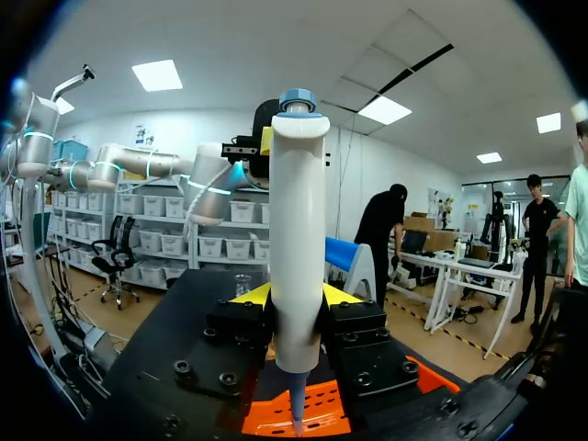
depth of the smooth white cylindrical pipette at column 298, row 239 - 8 centimeters
estimated depth of point column 402, row 135 - 295 centimeters
range to point column 403, row 330 - 149 centimeters
point column 155, row 118 depth (from camera) - 217 centimeters
